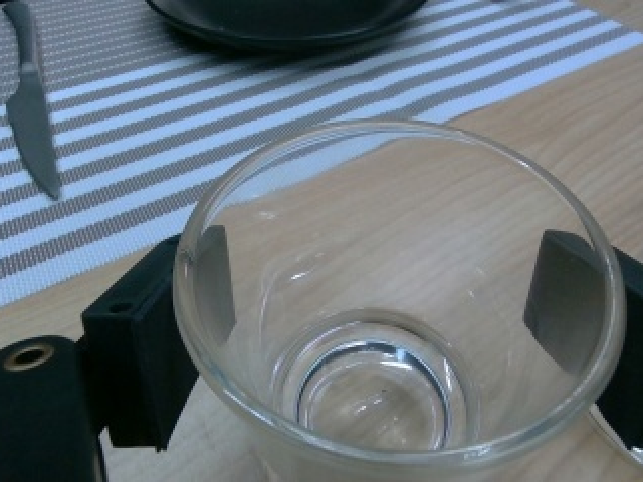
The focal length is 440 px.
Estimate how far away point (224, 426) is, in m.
0.146
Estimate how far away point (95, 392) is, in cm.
6.8
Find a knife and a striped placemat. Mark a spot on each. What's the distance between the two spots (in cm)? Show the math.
Knife: at (27, 103), depth: about 25.2 cm
Striped placemat: at (165, 105), depth: about 26.0 cm
Offset across the image: about 7.8 cm
Depth offset = 26.0 - 25.2 = 0.8 cm
Distance = sqrt(offset across the image^2 + depth offset^2) = sqrt(7.8^2 + 0.8^2) = 7.8 cm
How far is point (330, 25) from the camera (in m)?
0.314
